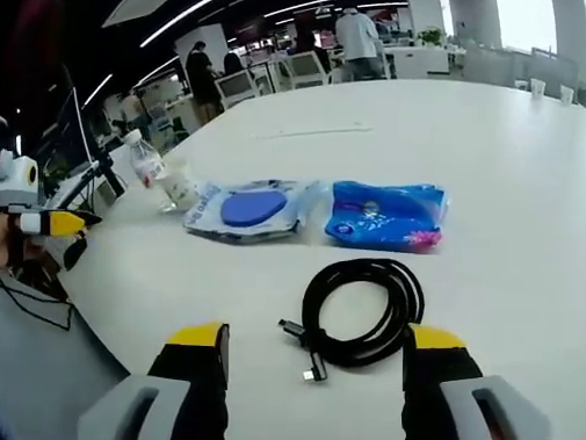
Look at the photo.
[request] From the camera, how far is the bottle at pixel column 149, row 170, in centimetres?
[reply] 39.8 centimetres.
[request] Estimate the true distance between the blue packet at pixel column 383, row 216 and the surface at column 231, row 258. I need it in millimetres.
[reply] 195 millimetres.
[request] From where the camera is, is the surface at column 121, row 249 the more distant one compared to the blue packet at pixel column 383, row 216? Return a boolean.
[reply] True
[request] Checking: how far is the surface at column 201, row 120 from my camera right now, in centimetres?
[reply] 386.0 centimetres.
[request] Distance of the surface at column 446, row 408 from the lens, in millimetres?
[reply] 40 millimetres.
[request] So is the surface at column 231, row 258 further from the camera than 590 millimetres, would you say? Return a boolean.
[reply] False
